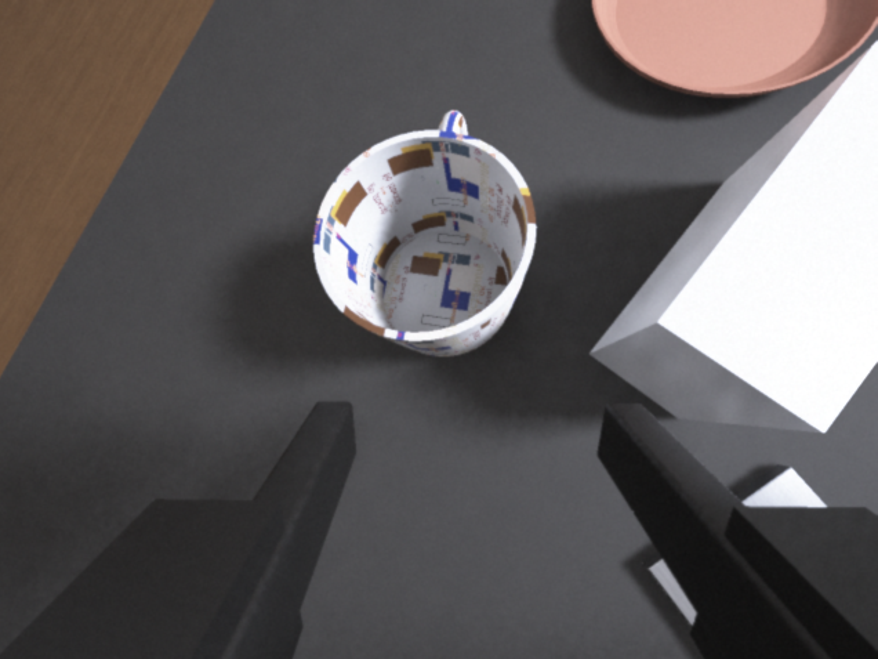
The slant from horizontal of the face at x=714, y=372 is 90 deg.
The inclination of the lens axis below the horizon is 76 deg.
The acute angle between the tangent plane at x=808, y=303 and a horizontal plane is 0 deg.
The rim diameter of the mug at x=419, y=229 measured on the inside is 8.6 cm.
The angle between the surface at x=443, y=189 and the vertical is 3 deg.
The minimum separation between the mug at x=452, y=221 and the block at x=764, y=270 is 4.8 cm.
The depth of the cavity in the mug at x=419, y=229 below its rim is 7.8 cm.
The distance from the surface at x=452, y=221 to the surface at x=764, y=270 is 14.8 cm.
